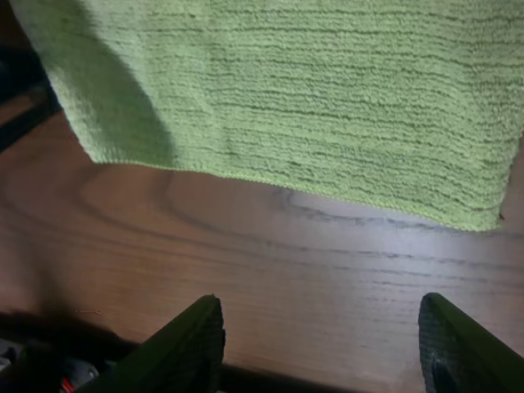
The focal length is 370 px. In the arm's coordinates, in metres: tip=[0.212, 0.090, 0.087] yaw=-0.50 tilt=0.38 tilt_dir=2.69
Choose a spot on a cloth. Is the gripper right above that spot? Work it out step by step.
Cloth: pixel (338, 89)
Going straight down, the gripper lands at: (394, 174)
Gap right in the picture ≈ -0.030 m
Gap up in the picture ≈ 0.038 m
Picture right, in the arm's axes = (cos(yaw), sin(yaw)) = (cos(-0.50), sin(-0.50)) = (0.878, -0.479)
Picture up, in the arm's axes = (-sin(yaw), cos(yaw)) = (0.479, 0.878)
Move = gap right × picture right + gap up × picture up = -0.030 × (0.878, -0.479) + 0.038 × (0.479, 0.878) = (-0.008, 0.048) m
Goal = tip + move = (0.212, 0.090) + (-0.008, 0.048) = (0.204, 0.138) m
Length of the move = √((-0.008)² + 0.048²) = 0.049 m
Lined up (within 0.02 m)? 0.049 ≥ 0.02, so no
